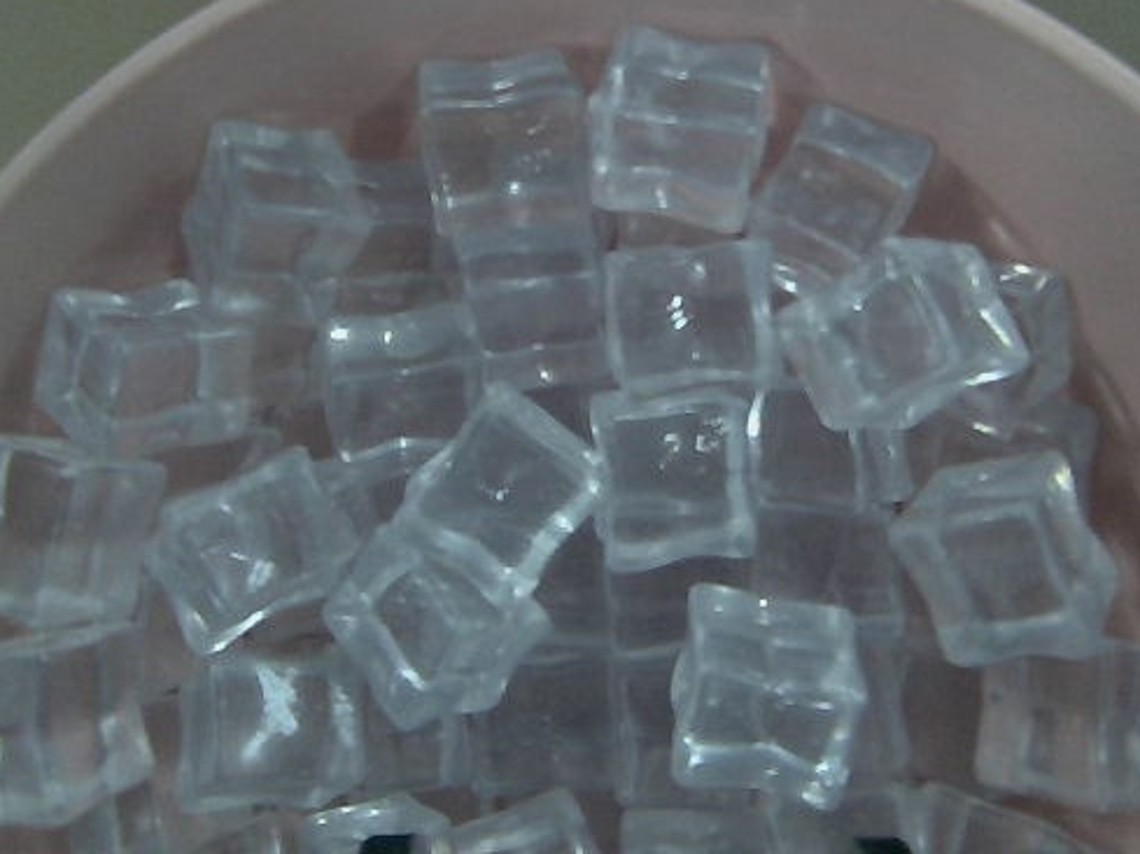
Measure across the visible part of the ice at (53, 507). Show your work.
True size ≈ 2.6 cm
Edges: (25, 623), (69, 444)
Size in the image = √((69 − 25)² + (623 − 444)²) = 184 px
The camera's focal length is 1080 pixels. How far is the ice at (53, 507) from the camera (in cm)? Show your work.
Distance = focal length × true size ÷ size in the image = 1080 × 2.6 ÷ 184 = 15.3 cm
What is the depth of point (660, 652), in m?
0.17
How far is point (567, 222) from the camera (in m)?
0.16
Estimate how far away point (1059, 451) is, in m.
0.16
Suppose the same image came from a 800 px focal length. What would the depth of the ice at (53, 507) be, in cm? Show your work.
Distance = focal length × true size ÷ size in the image = 800 × 2.6 ÷ 184 = 11.3 cm
